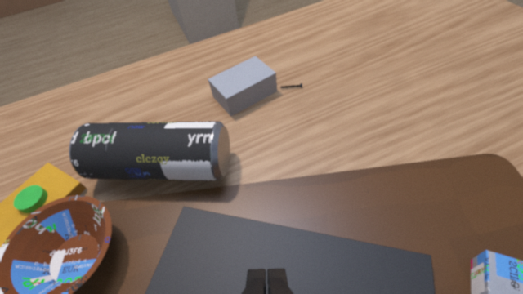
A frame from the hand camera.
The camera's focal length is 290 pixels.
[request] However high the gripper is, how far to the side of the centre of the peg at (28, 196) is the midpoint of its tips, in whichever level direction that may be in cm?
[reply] 23.4
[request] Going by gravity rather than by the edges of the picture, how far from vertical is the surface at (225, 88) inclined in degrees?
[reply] 90
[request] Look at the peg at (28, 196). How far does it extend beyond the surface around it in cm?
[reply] 0.7
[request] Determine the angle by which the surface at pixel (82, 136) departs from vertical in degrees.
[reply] 81
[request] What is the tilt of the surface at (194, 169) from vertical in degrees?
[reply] 17
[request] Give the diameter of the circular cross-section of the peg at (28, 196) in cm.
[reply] 2.5
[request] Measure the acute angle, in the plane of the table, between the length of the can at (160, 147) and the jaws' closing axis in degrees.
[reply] 5
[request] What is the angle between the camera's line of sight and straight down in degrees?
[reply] 38
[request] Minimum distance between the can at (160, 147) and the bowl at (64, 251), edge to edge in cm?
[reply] 2.1
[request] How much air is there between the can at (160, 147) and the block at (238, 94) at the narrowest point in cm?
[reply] 4.3
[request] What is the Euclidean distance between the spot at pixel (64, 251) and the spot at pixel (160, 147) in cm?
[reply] 11.9
